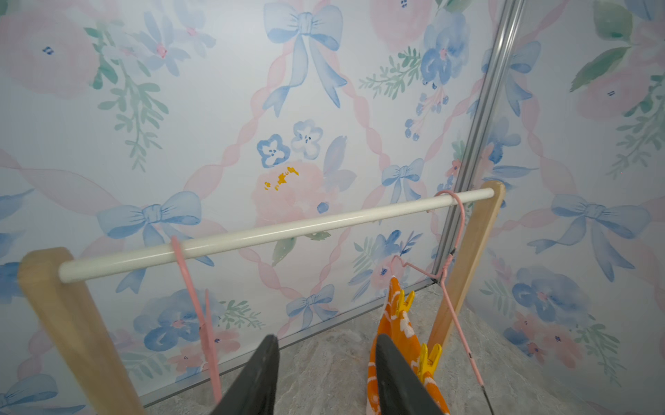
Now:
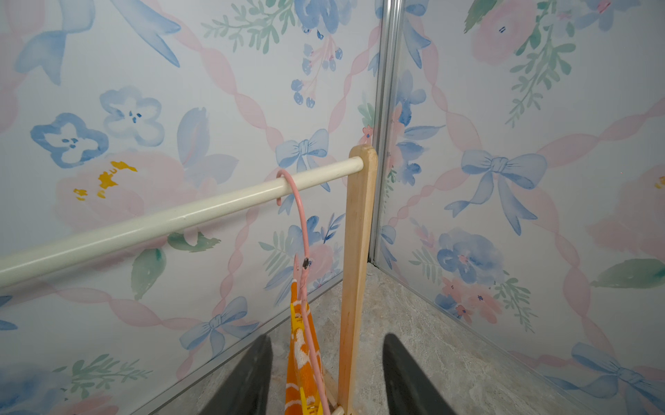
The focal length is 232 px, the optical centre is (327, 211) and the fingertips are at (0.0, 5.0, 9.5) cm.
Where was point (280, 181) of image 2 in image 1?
[446, 197]
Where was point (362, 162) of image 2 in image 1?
[493, 192]
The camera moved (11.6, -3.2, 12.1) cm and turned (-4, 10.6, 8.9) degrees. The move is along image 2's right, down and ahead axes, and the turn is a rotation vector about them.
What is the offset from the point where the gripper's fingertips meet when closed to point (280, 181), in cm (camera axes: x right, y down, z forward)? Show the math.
Same point in image 1: (446, 197)
Lens distortion: small
Without the rotation = (446, 197) rotated by (4, -10.6, -8.9) degrees = (392, 168)
Parallax in x = 392 - 280 = 112 px
Pixels from centre = 392 - 327 = 65 px
Depth = (focal length * move right - pixels from centre * move ahead) / parallax = (232 * 11.6 - 65 * 12.1) / 112 = (2691.2 - 786.5) / 112 = 1904.7 / 112 = 17.0 cm
Right of the camera ~ -3.5 cm
Down from the camera ~ -2.0 cm
From the fingertips = (right, down, depth) - fingertips = (-3.5, -2.0, 17.0) - (0.0, 5.0, 9.5) = (-3.5, -7.0, 7.5) cm
Between the fingers? no
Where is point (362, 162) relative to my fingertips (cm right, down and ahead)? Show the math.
Same point in image 1: (493, 192)
Lens distortion: small
Without the rotation = (493, 192) rotated by (4, -10.6, -8.9) degrees = (431, 158)
Parallax in x = 431 - 362 = 69 px
Pixels from centre = 431 - 327 = 104 px
Depth = (focal length * move right - pixels from centre * move ahead) / parallax = (232 * 11.6 - 104 * 12.1) / 69 = (2691.2 - 1258.4) / 69 = 1432.8 / 69 = 20.8 cm
Right of the camera ~ 3.1 cm
Down from the camera ~ -4.1 cm
From the fingertips = (right, down, depth) - fingertips = (3.1, -4.1, 20.8) - (0.0, 5.0, 9.5) = (3.1, -9.1, 11.3) cm
Between the fingers? no
